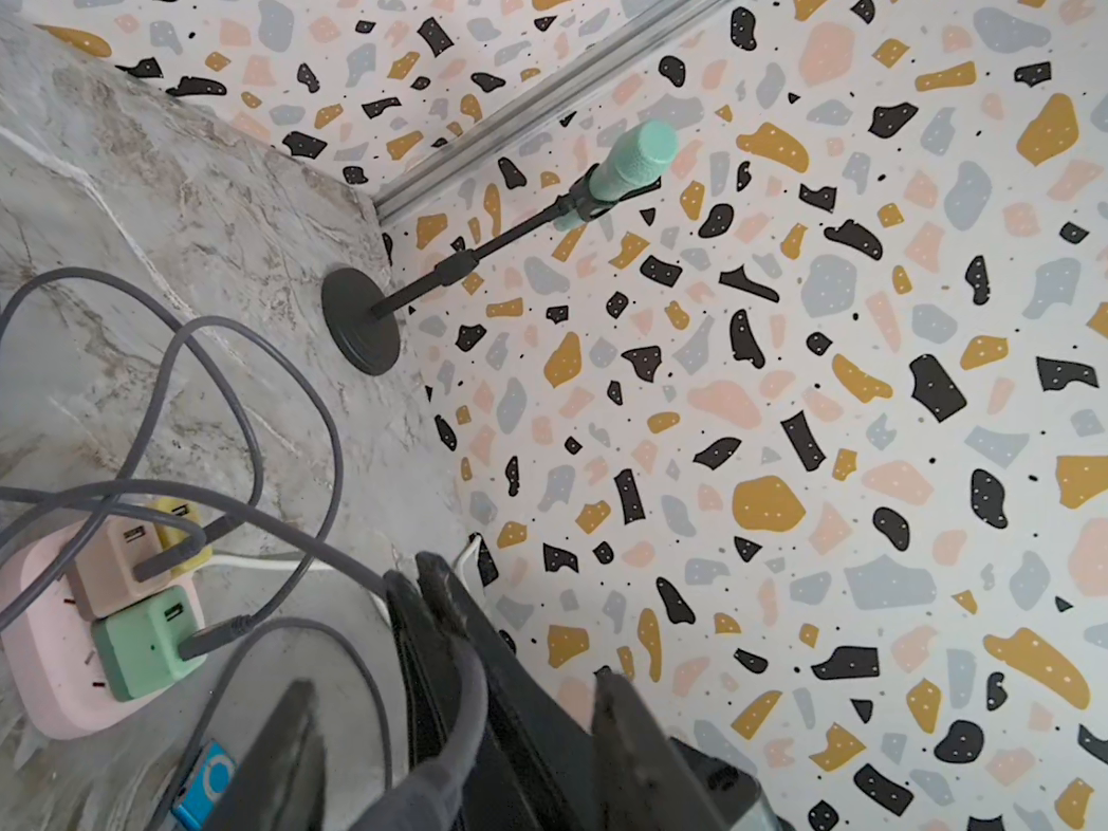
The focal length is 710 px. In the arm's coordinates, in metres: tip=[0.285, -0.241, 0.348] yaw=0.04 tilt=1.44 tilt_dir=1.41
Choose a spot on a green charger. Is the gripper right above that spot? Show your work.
Green charger: pixel (140, 635)
Where the gripper would land: left of the image
Error right in the image ≈ 0.106 m
Error up in the image ≈ 0.129 m
Image right, in the arm's axes = (cos(yaw), sin(yaw)) = (cos(0.04), sin(0.04)) = (0.999, 0.040)
Image up, in the arm's axes = (-sin(yaw), cos(yaw)) = (-0.040, 0.999)
Move = error right × image right + error up × image up = 0.106 × (0.999, 0.040) + 0.129 × (-0.040, 0.999) = (0.101, 0.133) m
Target = tip + move = (0.285, -0.241) + (0.101, 0.133) = (0.386, -0.108) m
Distance to move = √(0.101² + 0.133²) = 0.167 m
Lined up (within 0.02 m)? 0.167 ≥ 0.02, so no
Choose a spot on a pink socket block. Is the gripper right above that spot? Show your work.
Pink socket block: pixel (48, 644)
Where the gripper would land: left of the image
Error right in the image ≈ 0.082 m
Error up in the image ≈ 0.126 m
Image right, in the arm's axes = (cos(yaw), sin(yaw)) = (cos(0.04), sin(0.04)) = (0.999, 0.040)
Image up, in the arm's axes = (-sin(yaw), cos(yaw)) = (-0.040, 0.999)
Move = error right × image right + error up × image up = 0.082 × (0.999, 0.040) + 0.126 × (-0.040, 0.999) = (0.077, 0.129) m
Target = tip + move = (0.285, -0.241) + (0.077, 0.129) = (0.362, -0.112) m
Distance to move = √(0.077² + 0.129²) = 0.150 m
Lined up (within 0.02 m)? 0.150 ≥ 0.02, so no
